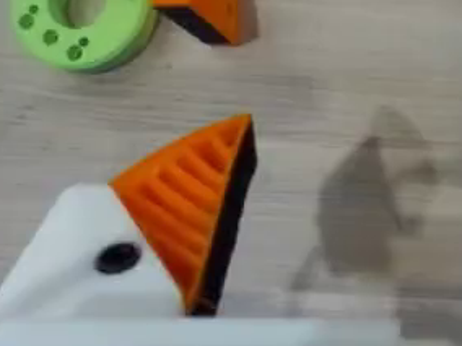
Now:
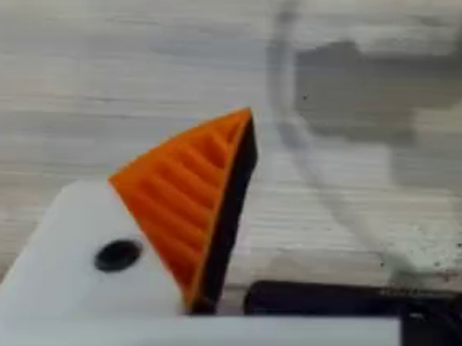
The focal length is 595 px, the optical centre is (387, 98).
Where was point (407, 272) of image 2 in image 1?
out of view
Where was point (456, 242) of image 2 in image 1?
out of view
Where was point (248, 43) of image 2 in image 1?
[264, 305]
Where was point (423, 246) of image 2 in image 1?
out of view
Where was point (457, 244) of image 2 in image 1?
out of view
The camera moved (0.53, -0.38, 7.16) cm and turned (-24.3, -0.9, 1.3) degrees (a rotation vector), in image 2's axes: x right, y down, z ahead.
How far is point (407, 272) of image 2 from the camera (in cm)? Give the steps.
In image 1: out of view, so can't triangulate
Depth by eye ≈ 34.7 cm
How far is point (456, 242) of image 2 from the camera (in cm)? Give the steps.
In image 1: out of view, so can't triangulate
Depth by eye ≈ 34.0 cm
